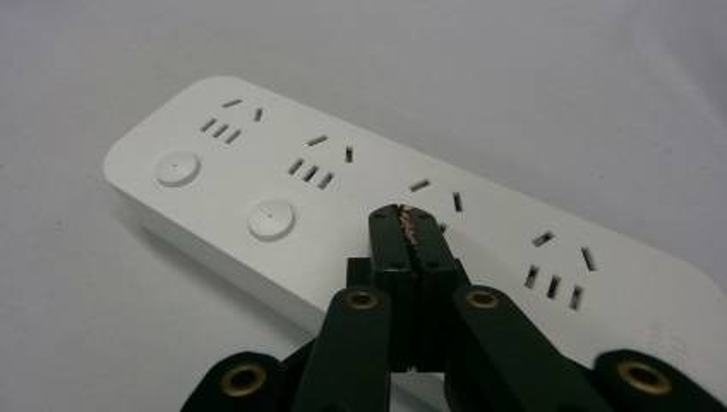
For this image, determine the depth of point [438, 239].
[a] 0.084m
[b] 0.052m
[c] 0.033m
a
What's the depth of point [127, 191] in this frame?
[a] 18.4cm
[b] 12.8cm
b
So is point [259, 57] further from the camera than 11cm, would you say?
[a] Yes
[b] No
a
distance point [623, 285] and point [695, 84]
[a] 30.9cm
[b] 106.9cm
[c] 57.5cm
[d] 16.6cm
d
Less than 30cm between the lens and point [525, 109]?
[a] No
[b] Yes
b
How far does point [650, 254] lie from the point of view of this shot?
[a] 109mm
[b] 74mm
a
